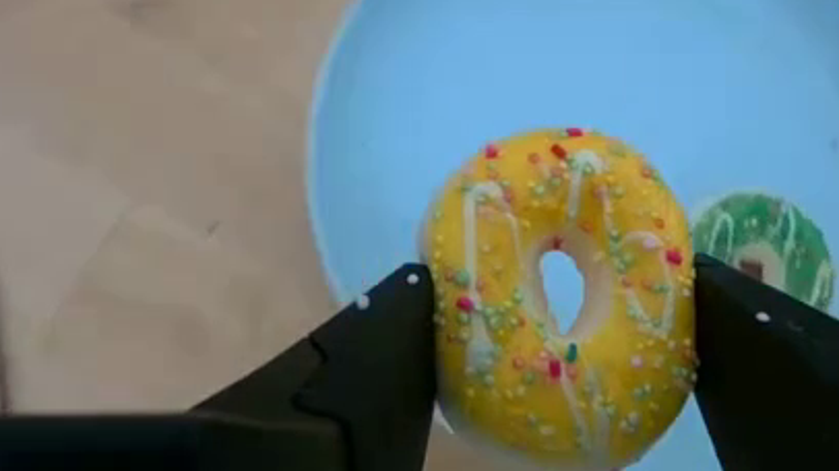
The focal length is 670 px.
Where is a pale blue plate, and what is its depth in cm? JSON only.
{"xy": [598, 5], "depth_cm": 20.9}
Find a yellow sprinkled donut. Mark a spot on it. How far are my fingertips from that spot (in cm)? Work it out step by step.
Where the fingertips would meet: pixel (563, 282), depth ≈ 10.9 cm
Yellow sprinkled donut: pixel (561, 397), depth ≈ 8.2 cm
Ahead = object depth - fingertip depth = 8.2 - 10.9 = -2.7 cm
Right of the fingertips ≈ -0.3 cm
Down from the fingertips ≈ 1.0 cm
Distance = √(ahead² + right² + down²) = √((-2.7)² + (-0.3)² + 1.0²) = 2.9 cm
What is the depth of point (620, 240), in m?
0.09
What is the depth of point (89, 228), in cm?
18.5
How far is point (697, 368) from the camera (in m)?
0.10
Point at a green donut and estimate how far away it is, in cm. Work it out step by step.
Pixel: (753, 232)
Opposite edges: (706, 209), (833, 269)
Size in pixels = √((833 - 706)² + (269 - 209)²) = 140 px
Physical size ≈ 3.9 cm
Distance from the camera = focal length · physical size / size in pixels = 670 · 3.9 / 140 = 18.7 cm
